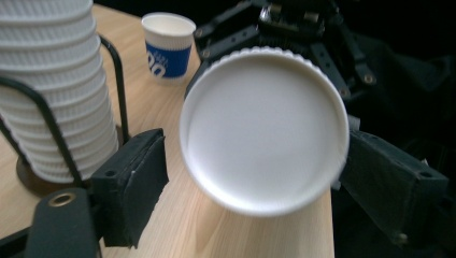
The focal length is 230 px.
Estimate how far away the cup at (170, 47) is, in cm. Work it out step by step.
Real size ≈ 6.6 cm
Edges: (146, 47), (190, 47)
Apparent size = 190 - 146 = 44 px
Distance = focal length * real size / apparent size = 230 * 6.6 / 44 = 34.5 cm
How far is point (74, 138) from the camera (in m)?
0.190
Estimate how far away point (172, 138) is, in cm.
30.4
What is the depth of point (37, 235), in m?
0.049
